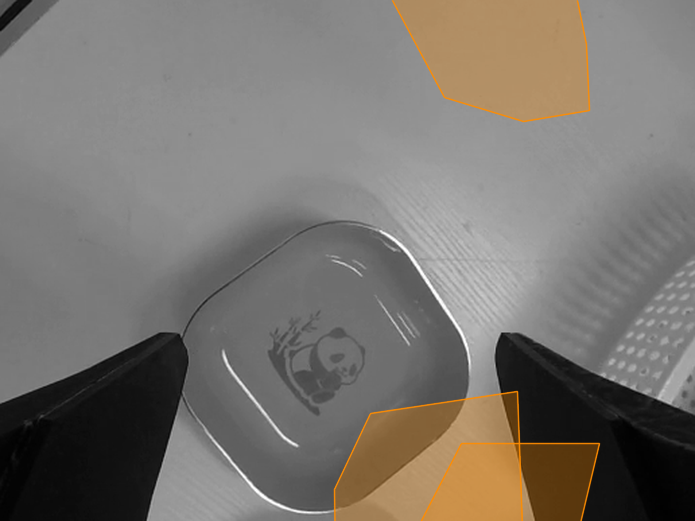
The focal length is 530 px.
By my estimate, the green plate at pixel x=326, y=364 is 32 centimeters from the camera.
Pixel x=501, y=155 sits 33 centimeters from the camera.
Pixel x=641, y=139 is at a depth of 35 centimeters.
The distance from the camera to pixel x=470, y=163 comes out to 33 centimeters.
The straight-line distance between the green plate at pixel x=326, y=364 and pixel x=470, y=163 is 15 centimeters.
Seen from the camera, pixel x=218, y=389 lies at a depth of 30 centimeters.
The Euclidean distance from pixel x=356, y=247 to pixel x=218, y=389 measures 11 centimeters.
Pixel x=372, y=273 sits 31 centimeters from the camera.
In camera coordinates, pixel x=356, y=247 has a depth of 30 centimeters.
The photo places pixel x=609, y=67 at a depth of 35 centimeters.
